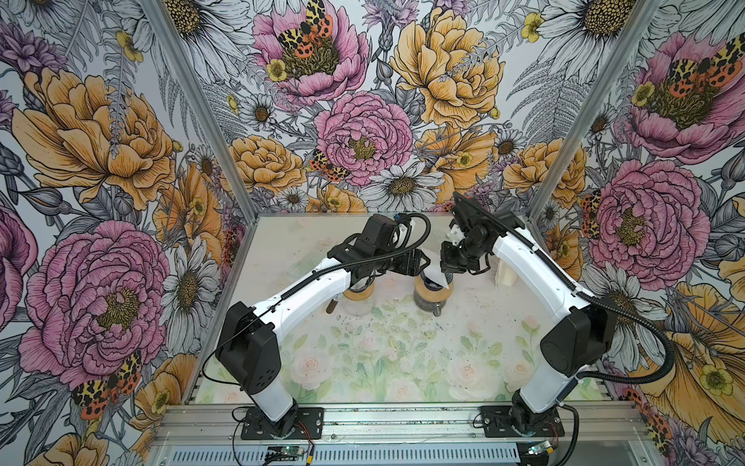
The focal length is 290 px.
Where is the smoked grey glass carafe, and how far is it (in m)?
(426, 305), 0.940 m
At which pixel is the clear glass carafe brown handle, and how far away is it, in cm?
(356, 308), 96.0 cm
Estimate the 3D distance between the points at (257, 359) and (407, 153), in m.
0.841
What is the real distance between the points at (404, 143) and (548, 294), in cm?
71.7
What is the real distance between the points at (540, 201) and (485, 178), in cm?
26.6
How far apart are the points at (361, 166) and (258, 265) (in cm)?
52.0
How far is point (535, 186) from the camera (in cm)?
117.8
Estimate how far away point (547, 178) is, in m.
1.131
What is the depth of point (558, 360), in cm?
49.4
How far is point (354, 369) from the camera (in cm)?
84.3
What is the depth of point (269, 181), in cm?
114.8
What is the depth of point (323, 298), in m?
0.544
